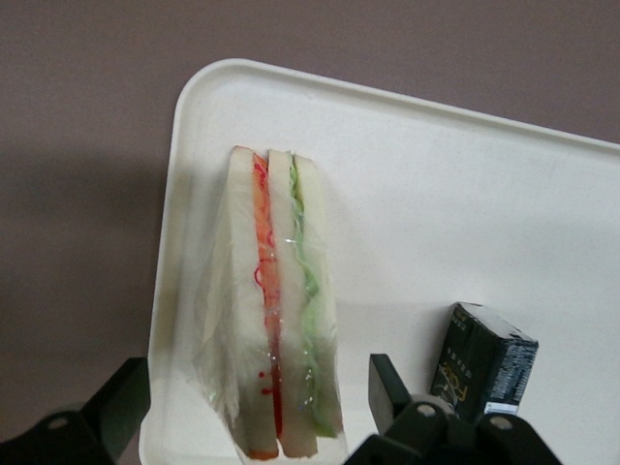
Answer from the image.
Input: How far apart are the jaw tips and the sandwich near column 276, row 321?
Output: 2.8 centimetres.
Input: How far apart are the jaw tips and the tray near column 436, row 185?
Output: 14.3 centimetres.
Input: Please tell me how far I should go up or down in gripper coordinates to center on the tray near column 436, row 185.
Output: 7.2 centimetres up.
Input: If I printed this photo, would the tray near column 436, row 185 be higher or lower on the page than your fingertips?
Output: Higher.
